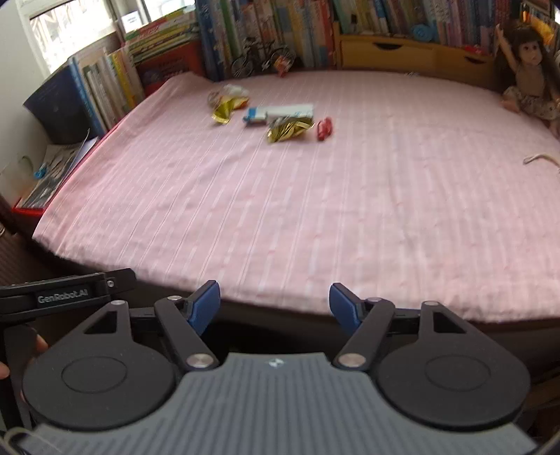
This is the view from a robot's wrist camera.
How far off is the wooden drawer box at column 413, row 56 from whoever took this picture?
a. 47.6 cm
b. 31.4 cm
a.
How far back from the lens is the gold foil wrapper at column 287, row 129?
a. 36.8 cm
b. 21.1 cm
a.
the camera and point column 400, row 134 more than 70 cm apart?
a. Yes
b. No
b.
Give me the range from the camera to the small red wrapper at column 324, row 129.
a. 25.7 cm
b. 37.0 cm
b.
